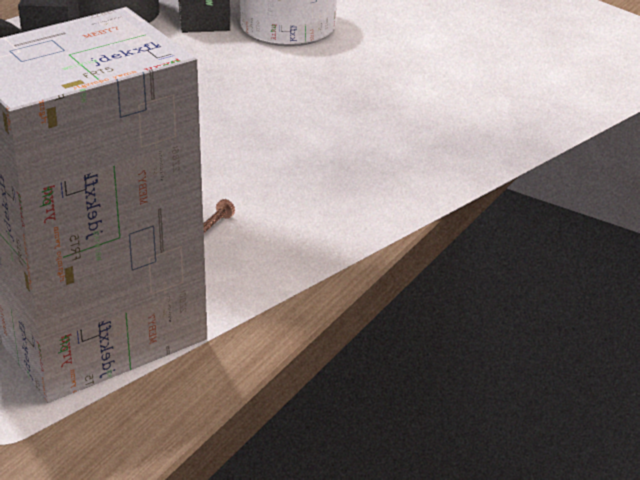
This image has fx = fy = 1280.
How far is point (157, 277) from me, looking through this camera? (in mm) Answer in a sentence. From the lens, point (157, 277) is about 627 mm away.
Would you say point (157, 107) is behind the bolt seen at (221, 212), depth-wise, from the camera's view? no
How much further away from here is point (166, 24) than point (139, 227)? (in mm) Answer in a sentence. The range offset of point (166, 24) beyond point (139, 227) is 387 mm.
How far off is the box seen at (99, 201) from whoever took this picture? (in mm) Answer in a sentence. In camera coordinates, the box seen at (99, 201) has a depth of 584 mm.
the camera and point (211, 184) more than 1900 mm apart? no
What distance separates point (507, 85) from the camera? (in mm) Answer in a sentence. The camera sees point (507, 85) at a depth of 918 mm.
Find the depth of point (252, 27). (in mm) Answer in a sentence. The z-distance from the camera to point (252, 27) is 963 mm.
